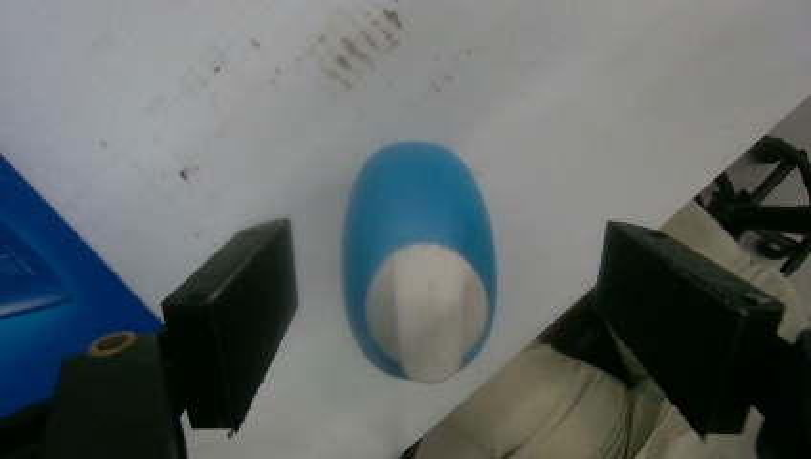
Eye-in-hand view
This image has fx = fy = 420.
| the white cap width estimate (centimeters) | 3 |
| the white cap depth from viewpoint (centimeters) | 11 |
